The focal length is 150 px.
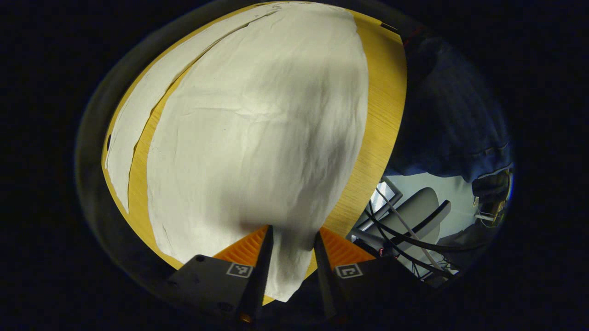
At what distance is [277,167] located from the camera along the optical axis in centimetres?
12.0

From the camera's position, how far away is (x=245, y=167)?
0.397 ft

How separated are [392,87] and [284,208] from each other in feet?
0.61

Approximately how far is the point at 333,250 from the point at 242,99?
165 millimetres

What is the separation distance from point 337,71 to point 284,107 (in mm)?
76

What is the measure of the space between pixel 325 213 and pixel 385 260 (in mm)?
70

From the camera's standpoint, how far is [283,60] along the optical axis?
0.389 feet

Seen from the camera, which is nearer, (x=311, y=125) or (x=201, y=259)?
(x=201, y=259)

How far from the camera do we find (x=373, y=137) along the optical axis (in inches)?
4.58

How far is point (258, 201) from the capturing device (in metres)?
0.12

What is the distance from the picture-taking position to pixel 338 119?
117mm

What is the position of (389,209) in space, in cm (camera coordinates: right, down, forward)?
(35.5, 17.6, 45.1)

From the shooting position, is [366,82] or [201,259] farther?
[366,82]

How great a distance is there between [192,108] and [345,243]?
209 millimetres

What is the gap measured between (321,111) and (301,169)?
60 mm

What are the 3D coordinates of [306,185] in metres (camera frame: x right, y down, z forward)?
(0.010, 0.016, 0.120)

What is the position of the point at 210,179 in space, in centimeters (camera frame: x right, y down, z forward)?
(-7.9, 1.1, 12.2)

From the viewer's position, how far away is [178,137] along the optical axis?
121 millimetres

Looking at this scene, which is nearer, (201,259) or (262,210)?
(201,259)

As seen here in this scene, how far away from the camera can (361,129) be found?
0.12 metres

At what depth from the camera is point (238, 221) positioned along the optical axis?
0.409ft
